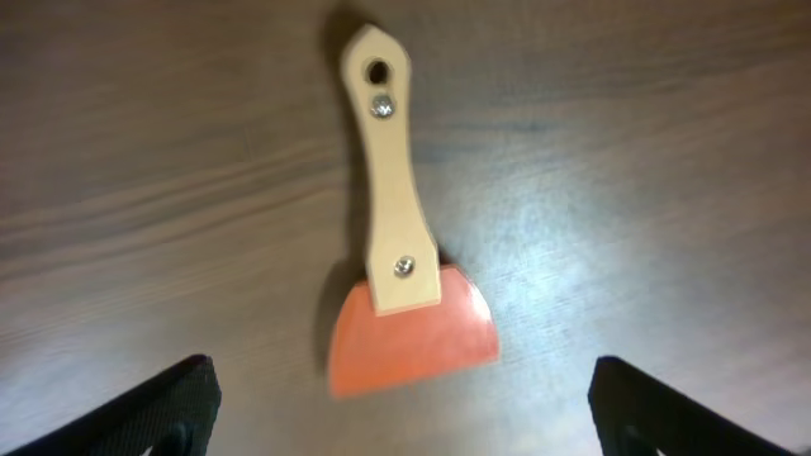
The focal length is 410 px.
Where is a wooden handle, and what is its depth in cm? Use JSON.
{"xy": [407, 290], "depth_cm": 20.5}
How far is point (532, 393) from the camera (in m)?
0.28
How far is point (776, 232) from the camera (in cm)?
26.0
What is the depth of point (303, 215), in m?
0.20
